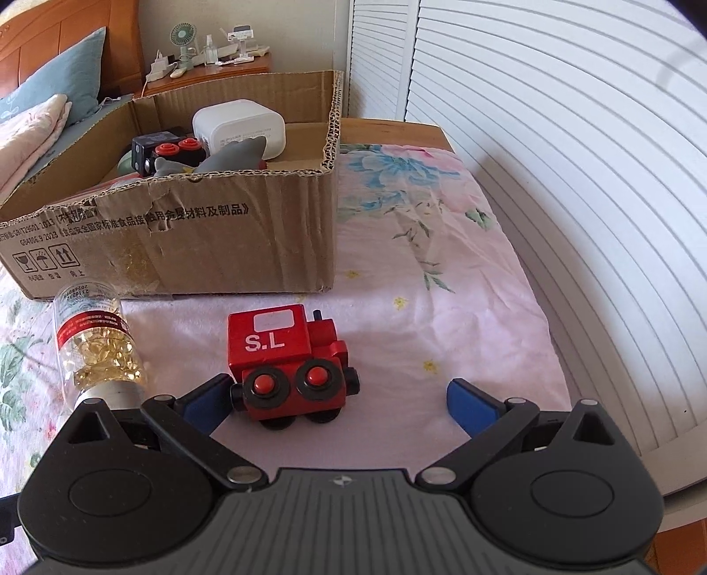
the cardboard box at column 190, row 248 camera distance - 14.9 cm
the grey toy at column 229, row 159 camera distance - 17.5 cm
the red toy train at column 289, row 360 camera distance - 13.3 cm
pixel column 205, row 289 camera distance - 17.2 cm
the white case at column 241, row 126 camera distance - 21.3 cm
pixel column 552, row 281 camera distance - 32.6 cm
